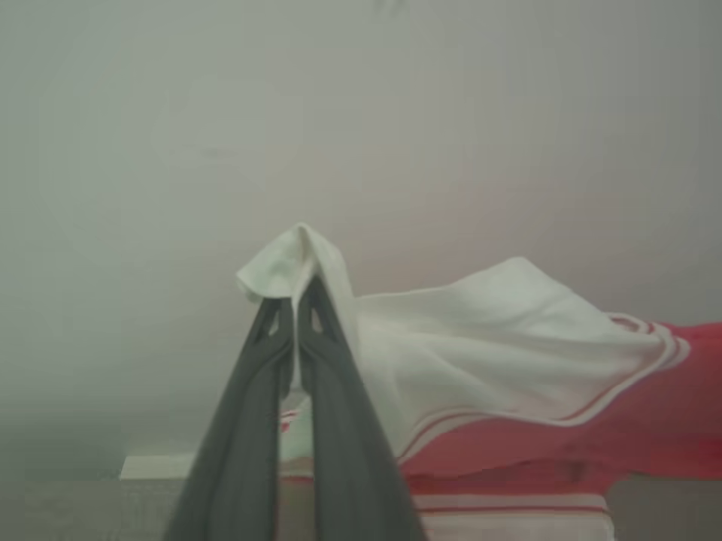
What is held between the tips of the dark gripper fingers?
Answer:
The white part of a cloth.
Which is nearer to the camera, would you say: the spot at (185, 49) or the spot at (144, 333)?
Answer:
The spot at (185, 49) sits closer.
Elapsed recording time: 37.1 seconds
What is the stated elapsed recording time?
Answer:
37.1 seconds
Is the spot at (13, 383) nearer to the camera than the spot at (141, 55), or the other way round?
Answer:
Pretty sure it's the spot at (141, 55).
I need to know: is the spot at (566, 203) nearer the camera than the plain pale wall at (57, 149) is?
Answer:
no
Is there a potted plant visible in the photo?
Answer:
No, there is not.
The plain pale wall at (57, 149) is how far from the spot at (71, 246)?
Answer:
Estimated: 7.9 cm.
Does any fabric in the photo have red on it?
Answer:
Yes, it does.
